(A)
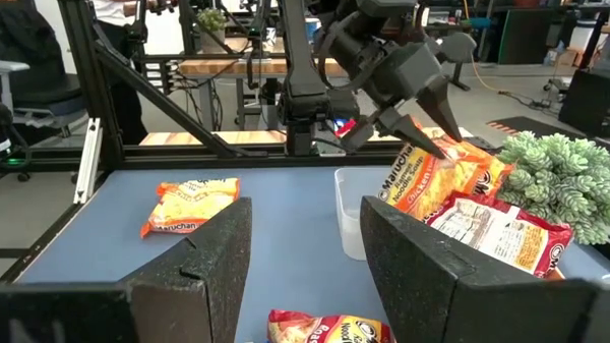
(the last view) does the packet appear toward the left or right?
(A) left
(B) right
B
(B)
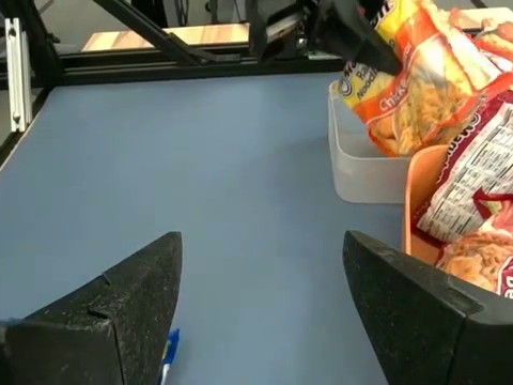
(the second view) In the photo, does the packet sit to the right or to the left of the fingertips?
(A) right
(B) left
A
